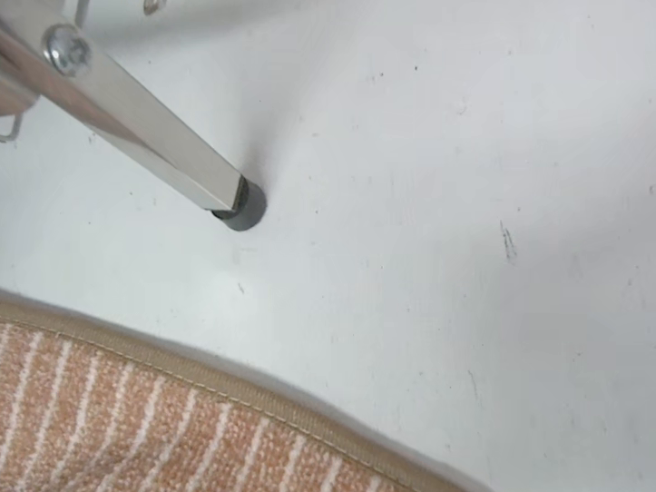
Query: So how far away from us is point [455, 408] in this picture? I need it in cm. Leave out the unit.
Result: 17.2
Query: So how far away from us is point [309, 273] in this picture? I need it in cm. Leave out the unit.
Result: 19.5
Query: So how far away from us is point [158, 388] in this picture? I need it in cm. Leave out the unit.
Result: 20.2
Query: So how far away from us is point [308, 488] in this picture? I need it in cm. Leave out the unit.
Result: 17.9
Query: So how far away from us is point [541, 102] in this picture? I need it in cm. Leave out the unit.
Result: 18.5
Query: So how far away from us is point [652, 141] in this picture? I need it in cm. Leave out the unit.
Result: 17.2
